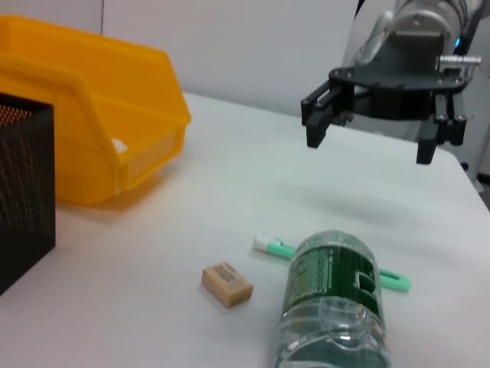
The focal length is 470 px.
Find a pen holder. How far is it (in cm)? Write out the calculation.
Pixel: (24, 185)
Edges: (27, 100), (27, 271)
Apparent size = 271 − 100 = 171 px
Physical size ≈ 11.4 cm
Depth = focal length × physical size / apparent size = 470 × 11.4 / 171 = 31.3 cm
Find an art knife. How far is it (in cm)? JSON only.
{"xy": [271, 245], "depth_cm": 38.2}
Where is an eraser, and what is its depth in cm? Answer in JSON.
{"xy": [227, 283], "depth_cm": 32.1}
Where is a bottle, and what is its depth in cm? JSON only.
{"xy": [333, 306], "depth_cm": 24.4}
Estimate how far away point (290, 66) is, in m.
0.770
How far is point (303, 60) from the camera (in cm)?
76.4
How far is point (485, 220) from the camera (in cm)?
52.4
